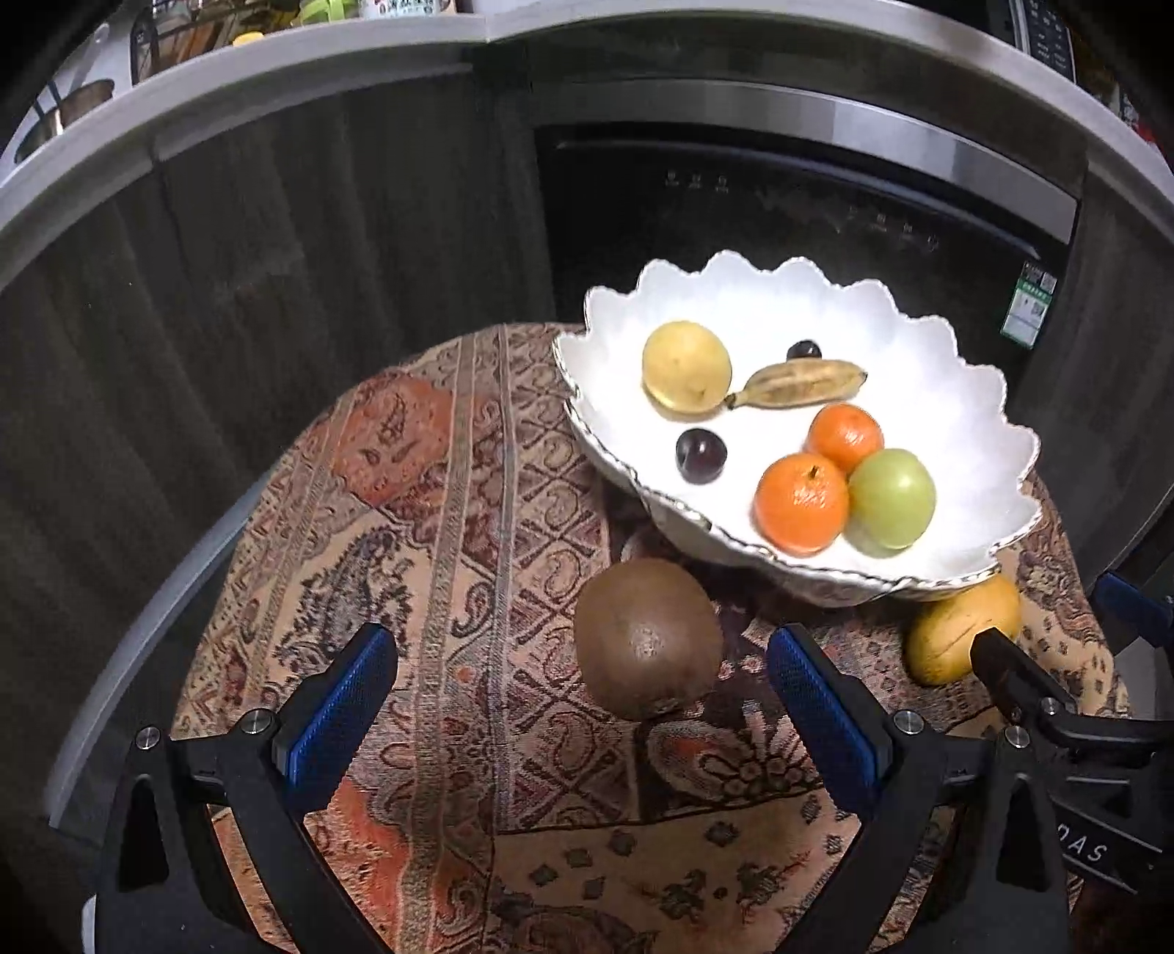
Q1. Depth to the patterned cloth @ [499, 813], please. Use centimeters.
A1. around 14.3 centimeters

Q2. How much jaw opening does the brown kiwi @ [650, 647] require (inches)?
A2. around 2.0 inches

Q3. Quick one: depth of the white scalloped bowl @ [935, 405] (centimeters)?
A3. around 23.6 centimeters

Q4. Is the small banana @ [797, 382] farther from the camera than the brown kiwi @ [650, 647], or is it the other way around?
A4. the small banana

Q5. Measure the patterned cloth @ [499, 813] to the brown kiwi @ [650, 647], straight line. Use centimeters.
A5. around 9.2 centimeters

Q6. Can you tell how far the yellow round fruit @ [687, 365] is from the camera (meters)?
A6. around 0.238 meters

